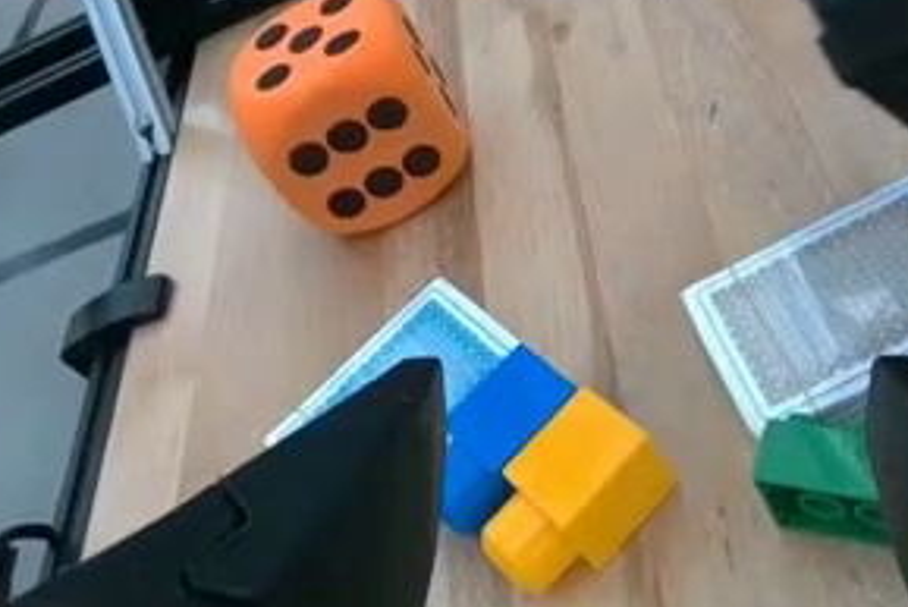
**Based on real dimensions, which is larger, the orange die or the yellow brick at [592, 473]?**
orange die

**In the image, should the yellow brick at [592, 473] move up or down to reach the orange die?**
up

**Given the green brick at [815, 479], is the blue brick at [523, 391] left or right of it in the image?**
left

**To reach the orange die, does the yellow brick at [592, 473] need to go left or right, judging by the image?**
left

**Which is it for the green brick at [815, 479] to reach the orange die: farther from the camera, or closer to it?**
farther

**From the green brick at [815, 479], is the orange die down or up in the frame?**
up

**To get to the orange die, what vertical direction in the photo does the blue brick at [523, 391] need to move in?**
up

